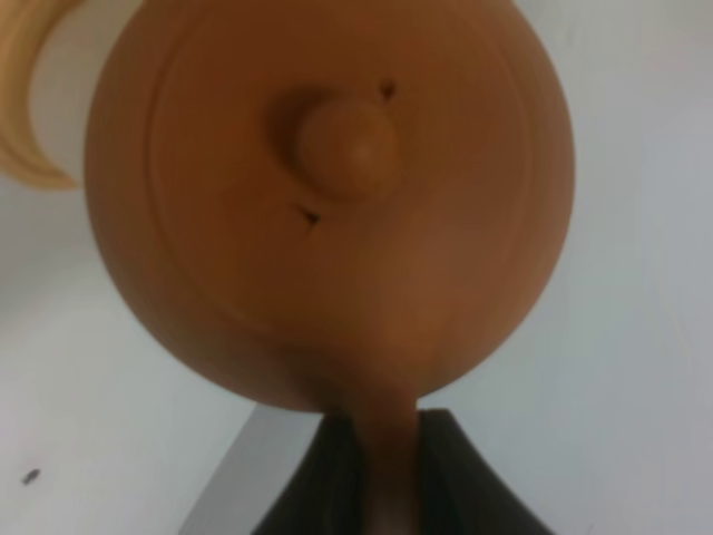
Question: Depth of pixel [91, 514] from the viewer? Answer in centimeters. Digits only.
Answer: 33.5

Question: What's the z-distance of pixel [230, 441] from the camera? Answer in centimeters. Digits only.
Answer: 44.7

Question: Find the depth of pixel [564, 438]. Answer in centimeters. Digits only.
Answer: 47.1

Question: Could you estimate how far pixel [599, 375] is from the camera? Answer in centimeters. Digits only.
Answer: 45.9

